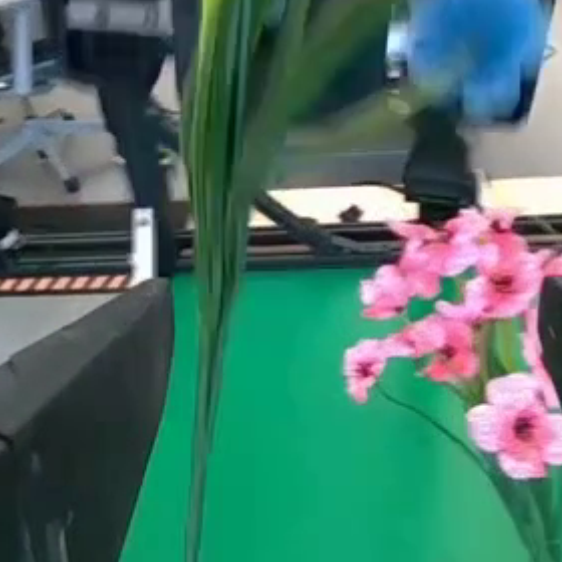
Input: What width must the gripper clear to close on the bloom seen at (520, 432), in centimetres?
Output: ~3 centimetres
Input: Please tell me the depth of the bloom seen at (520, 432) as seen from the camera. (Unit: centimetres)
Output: ~23 centimetres
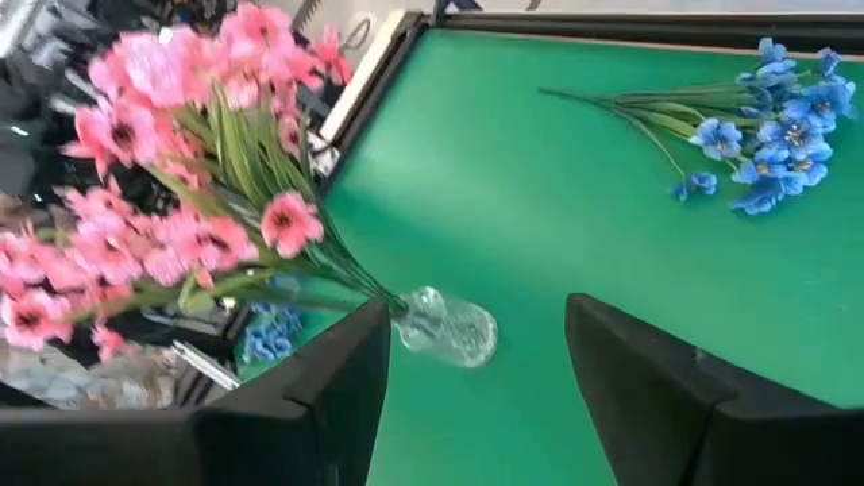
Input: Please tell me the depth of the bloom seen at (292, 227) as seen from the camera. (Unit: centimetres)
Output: ~22 centimetres
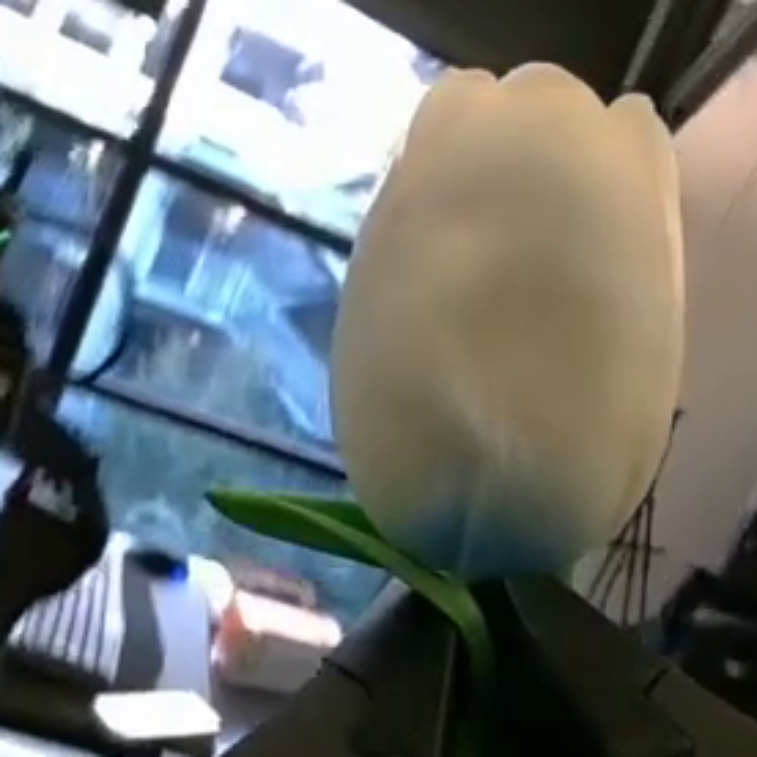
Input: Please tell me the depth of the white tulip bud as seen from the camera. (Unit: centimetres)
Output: ~9 centimetres
